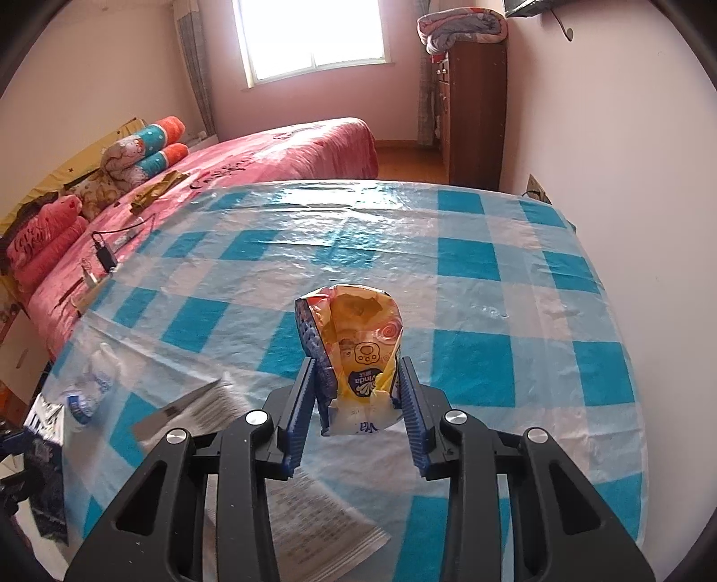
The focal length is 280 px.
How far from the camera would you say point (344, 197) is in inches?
13.29

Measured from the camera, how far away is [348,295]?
13.8cm

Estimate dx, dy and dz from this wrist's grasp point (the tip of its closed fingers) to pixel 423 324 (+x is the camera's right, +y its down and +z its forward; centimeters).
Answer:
(4.3, -1.6, 6.2)

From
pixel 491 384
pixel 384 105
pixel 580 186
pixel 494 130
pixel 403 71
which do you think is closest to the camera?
pixel 491 384

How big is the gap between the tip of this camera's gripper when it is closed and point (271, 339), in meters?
0.092

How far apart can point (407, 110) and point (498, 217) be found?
7.831 ft

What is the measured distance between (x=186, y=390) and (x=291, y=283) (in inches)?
4.96

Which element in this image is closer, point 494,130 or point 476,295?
point 476,295

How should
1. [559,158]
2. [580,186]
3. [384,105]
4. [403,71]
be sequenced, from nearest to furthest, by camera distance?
1. [580,186]
2. [559,158]
3. [403,71]
4. [384,105]

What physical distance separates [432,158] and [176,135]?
2122 mm

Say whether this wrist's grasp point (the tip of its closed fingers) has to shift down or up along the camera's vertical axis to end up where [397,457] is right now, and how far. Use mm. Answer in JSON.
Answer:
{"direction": "down", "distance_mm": 51}

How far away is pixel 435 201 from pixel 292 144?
92.1 centimetres

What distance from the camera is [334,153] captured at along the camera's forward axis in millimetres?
1051

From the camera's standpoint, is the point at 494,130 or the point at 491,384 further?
the point at 494,130

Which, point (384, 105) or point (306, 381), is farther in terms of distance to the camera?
point (384, 105)

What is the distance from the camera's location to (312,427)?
14.7 centimetres

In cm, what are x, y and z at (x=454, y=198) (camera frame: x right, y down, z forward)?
(11.6, -12.2, 31.5)

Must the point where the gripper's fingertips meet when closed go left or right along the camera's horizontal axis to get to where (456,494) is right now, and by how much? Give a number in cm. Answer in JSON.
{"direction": "right", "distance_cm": 2.2}

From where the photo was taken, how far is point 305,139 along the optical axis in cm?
101.6

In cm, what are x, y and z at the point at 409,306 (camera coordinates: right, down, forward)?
(3.6, 0.8, 20.3)

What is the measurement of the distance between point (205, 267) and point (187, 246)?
7.5cm

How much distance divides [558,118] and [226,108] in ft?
9.974

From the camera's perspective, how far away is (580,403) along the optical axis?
13.0 cm

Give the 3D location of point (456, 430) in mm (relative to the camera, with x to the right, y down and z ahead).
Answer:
(28, 40, 71)

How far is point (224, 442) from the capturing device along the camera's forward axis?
0.064m

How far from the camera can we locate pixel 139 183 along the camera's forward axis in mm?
1359

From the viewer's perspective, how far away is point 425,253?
0.245 metres
